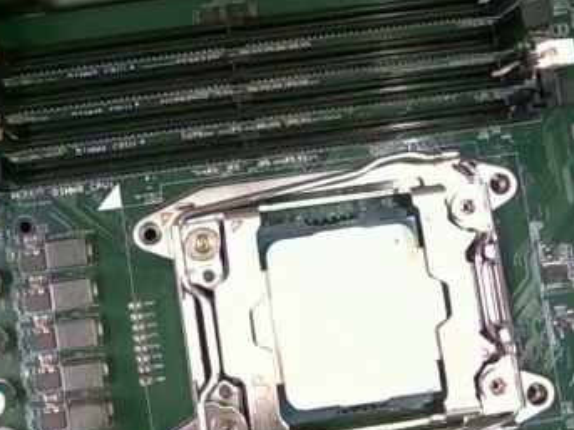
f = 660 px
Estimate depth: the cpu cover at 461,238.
Approx. 17.8cm.
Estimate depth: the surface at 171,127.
Approx. 17.2cm.
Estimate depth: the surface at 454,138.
Approx. 18.5cm.
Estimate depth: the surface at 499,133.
Approx. 18.9cm.
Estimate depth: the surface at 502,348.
Approx. 17.8cm.
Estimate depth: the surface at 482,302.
Approx. 17.7cm.
